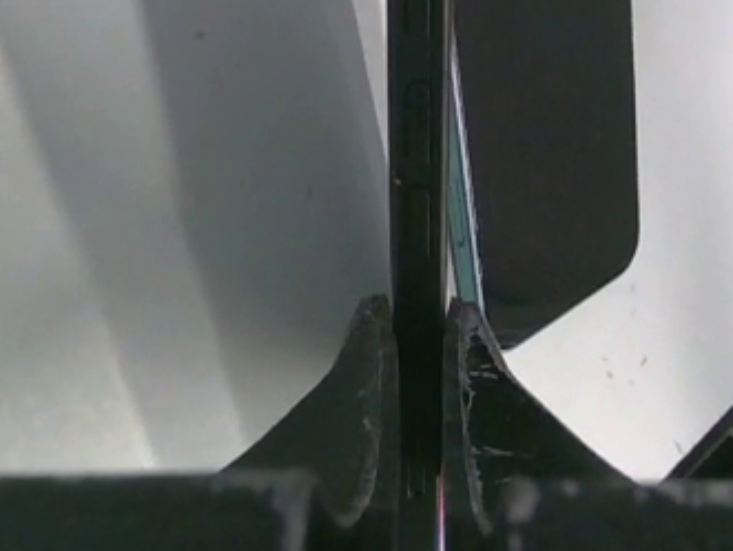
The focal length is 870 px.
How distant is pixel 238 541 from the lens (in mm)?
35

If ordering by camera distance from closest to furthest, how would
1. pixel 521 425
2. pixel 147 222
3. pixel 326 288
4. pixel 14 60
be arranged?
pixel 521 425
pixel 14 60
pixel 147 222
pixel 326 288

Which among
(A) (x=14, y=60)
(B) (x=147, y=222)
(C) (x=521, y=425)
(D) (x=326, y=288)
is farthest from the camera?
(D) (x=326, y=288)

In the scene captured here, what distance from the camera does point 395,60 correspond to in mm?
101

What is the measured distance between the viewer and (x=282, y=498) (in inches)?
1.55

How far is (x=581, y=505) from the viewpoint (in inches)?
1.36

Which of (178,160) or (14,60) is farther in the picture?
(178,160)

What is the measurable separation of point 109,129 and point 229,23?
3.0 cm

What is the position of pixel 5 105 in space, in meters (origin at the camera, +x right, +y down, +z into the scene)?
(-0.057, -0.027, 0.140)

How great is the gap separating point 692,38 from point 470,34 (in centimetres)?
11.4

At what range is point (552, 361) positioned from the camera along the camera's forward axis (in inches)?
9.99

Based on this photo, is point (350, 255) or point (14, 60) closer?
point (14, 60)

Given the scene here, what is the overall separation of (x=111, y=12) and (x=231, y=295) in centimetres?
5.9

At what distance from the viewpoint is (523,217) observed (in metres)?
0.218

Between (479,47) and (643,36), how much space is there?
0.081m

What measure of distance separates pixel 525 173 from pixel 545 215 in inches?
0.58

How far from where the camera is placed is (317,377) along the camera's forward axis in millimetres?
196

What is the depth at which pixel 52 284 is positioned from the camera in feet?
0.499

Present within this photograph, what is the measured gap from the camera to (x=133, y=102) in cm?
15.4

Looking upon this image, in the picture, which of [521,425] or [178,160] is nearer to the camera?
[521,425]

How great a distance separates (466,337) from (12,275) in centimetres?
7.7

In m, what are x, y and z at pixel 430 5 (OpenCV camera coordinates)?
(0.007, -0.031, 0.097)

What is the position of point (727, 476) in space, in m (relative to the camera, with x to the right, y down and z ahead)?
(0.153, 0.085, 0.362)
